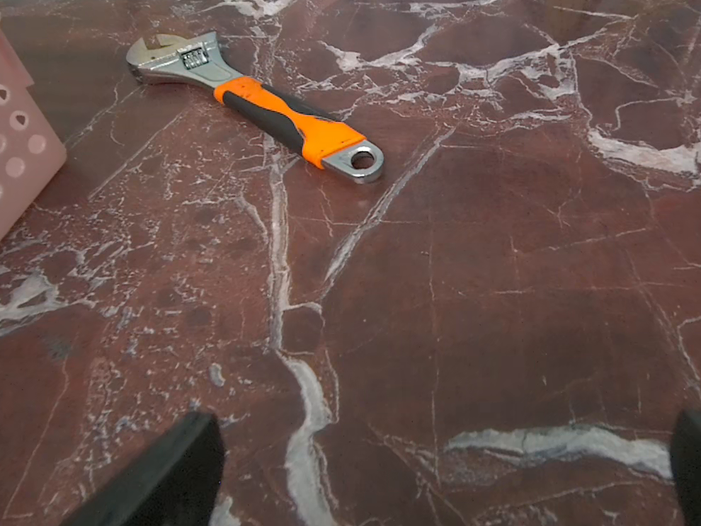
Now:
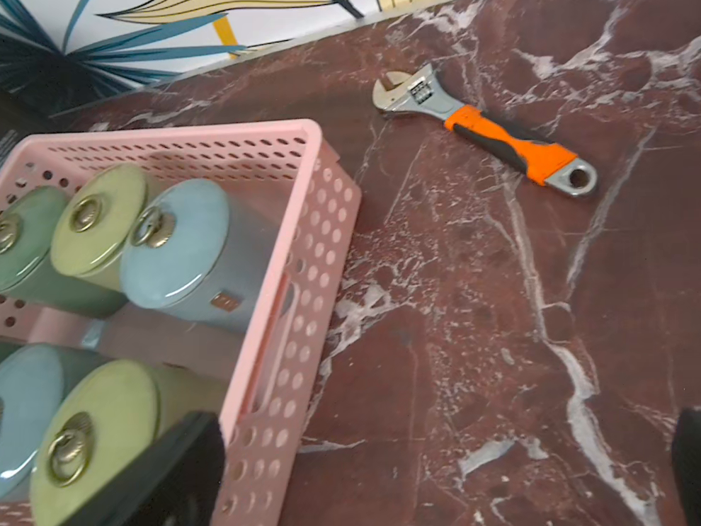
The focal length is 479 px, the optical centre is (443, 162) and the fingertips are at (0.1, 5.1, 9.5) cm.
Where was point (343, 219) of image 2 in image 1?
[15, 173]
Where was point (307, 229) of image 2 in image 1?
out of view
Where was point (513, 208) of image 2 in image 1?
[276, 192]
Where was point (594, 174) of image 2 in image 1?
[380, 157]
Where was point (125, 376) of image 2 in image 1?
out of view
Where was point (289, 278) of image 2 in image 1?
out of view
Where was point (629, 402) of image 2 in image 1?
[376, 432]
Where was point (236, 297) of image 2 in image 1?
out of view
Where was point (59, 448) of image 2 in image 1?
out of view
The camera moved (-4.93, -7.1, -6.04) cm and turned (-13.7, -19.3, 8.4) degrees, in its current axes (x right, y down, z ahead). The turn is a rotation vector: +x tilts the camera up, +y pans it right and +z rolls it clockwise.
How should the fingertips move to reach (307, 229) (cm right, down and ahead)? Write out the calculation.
Match in image 1: out of view, so can't triangulate
Depth by eye ≈ 30.6 cm
Right of the camera ≈ -8.7 cm
Down from the camera ≈ 4.0 cm
Offset = (right, down, depth) - fingertips = (-8.7, 4.0, 30.6) - (0.1, 5.1, 9.5) = (-8.8, -1.1, 21.1) cm
Between the fingers? no
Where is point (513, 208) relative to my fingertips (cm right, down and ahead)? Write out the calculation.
Match in image 1: (276, 192)
Lens distortion: small
With the camera's turn undone = (276, 192) rotated by (13.7, 19.3, -8.4) degrees = (441, 89)
Shift in y = 89 - 208 = -119 px
Pixels from centre = 89 - 162 = -73 px
Depth = (focal length * move down - pixels from centre * move ahead) / shift = (479 * (-7.1) - (-73) * (-6.04)) / (-119) = (-3400.9 - 440.92) / (-119) = -3841.82 / (-119) = 32.3 cm
Right of the camera ≈ 4.7 cm
Down from the camera ≈ 2.9 cm
Offset = (right, down, depth) - fingertips = (4.7, 2.9, 32.3) - (0.1, 5.1, 9.5) = (4.6, -2.2, 22.8) cm
Between the fingers? no
